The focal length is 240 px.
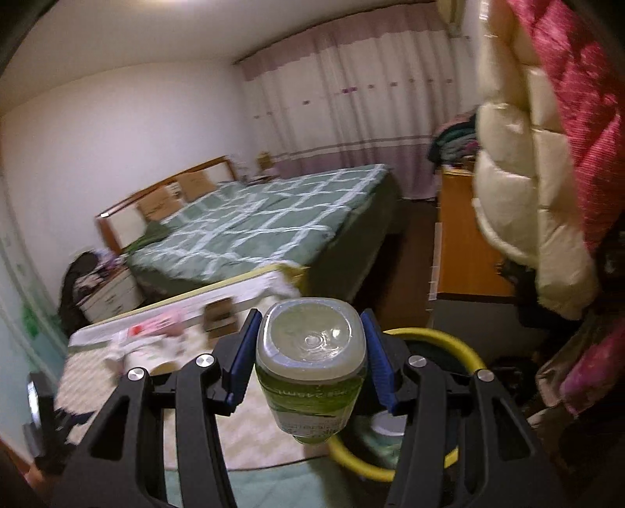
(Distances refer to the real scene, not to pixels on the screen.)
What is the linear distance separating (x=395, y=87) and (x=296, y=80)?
4.249 ft

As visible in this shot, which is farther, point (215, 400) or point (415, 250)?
point (415, 250)

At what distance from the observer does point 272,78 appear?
267.1 centimetres

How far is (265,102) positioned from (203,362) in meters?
3.693

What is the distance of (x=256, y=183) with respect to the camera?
10.286 ft

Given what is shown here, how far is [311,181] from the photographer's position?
200.4 cm

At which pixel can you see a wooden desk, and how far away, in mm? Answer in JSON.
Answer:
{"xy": [465, 250], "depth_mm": 670}

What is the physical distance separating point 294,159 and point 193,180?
1.439 m

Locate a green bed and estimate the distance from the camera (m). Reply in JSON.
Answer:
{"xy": [258, 230], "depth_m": 1.269}

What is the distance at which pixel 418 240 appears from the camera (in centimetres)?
191.2

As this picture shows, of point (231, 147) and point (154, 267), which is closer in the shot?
point (154, 267)

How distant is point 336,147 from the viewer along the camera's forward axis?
2838 millimetres

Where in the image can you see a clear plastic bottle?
[310,367]

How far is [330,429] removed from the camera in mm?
112

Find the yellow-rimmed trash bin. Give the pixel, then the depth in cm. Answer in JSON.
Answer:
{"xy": [465, 354], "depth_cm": 26.7}

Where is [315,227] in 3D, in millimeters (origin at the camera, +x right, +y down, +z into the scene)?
(24, -123, 1063)

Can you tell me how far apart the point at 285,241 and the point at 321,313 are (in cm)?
92.4

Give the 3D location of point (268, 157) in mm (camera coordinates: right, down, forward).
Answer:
(-621, -1470, 3357)

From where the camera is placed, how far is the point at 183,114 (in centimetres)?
231.5

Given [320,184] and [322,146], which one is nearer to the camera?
[320,184]

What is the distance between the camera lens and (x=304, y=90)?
259.6 centimetres
